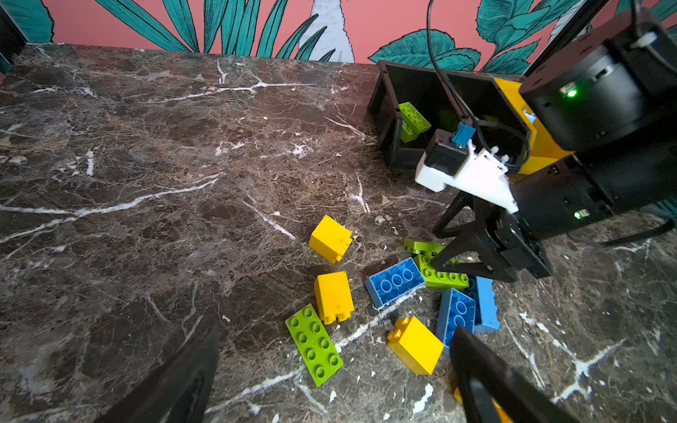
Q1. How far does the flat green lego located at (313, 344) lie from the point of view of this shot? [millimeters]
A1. Its depth is about 237 millimeters.

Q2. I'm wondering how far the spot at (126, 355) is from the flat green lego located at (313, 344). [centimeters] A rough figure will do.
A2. Estimated: 17 centimeters.

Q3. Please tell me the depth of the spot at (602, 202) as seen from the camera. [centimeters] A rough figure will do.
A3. 18 centimeters, roughly.

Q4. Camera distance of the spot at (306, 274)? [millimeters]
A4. 281 millimeters from the camera.

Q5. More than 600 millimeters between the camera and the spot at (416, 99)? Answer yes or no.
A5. No

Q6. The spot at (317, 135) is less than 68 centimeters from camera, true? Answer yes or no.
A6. Yes

